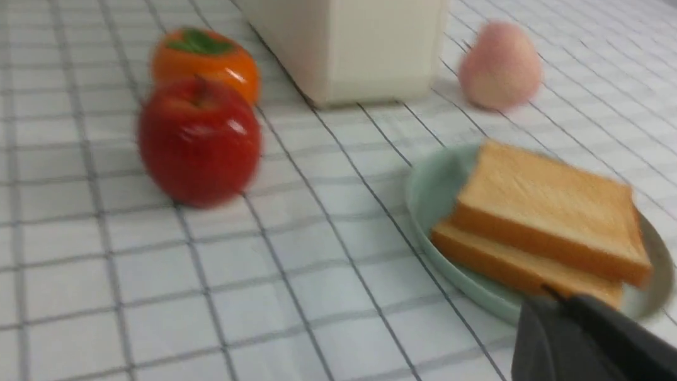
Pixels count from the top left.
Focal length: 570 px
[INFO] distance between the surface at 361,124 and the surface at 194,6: 31 cm
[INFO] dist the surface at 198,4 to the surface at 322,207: 40 cm
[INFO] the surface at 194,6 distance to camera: 69 cm
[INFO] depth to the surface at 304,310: 33 cm
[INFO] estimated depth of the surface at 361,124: 51 cm
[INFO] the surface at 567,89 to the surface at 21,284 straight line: 55 cm
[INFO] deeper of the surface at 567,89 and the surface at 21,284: The surface at 567,89
